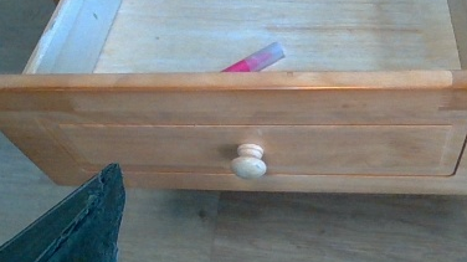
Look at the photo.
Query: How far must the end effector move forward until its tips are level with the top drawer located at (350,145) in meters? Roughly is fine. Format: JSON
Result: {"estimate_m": 0.19}
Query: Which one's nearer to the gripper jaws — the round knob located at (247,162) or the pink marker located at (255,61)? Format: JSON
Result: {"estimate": "round knob"}
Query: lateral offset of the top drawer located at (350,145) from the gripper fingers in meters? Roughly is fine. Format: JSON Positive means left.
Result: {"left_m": -0.04}
